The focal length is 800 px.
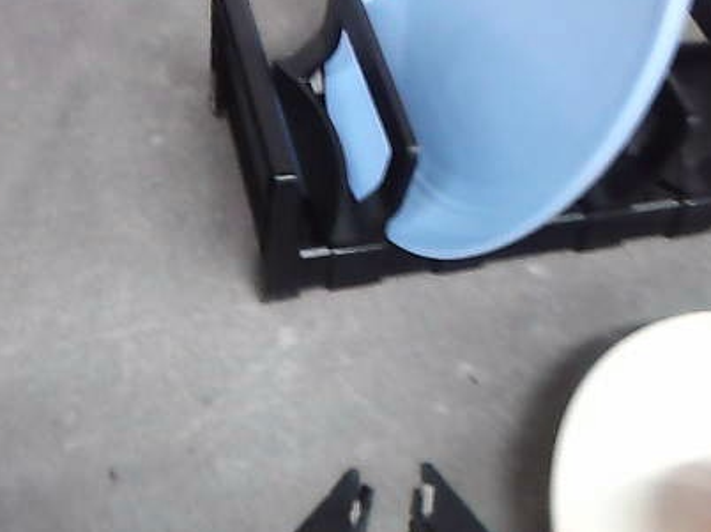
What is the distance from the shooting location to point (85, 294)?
1.097ft

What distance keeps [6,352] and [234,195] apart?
11.9cm

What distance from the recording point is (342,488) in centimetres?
11.9

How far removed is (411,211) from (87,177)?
0.479 ft

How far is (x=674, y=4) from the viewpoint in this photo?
0.784 ft

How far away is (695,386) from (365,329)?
0.475ft

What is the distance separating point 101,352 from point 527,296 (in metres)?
0.187

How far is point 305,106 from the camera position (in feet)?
1.227

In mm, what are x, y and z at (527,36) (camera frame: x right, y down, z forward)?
(67, -90, 316)

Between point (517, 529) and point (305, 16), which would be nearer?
point (517, 529)

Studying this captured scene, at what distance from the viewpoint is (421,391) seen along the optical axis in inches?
13.07

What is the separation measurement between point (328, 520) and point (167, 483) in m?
0.205

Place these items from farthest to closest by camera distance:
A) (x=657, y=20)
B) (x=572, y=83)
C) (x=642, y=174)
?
(x=642, y=174) → (x=572, y=83) → (x=657, y=20)

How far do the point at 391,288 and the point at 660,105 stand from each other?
0.142m

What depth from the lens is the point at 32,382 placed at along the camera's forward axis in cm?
30.9

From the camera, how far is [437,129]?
14.05 inches

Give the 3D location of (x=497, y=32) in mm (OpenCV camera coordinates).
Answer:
(58, -95, 331)

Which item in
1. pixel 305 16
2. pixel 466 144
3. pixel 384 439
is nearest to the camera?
pixel 384 439

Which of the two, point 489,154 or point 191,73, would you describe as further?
point 191,73

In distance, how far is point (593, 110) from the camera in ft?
0.878

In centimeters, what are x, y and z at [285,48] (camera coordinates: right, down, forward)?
(-3.7, -11.6, 43.7)

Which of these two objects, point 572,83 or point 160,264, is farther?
point 160,264

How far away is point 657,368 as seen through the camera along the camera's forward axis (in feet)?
1.095
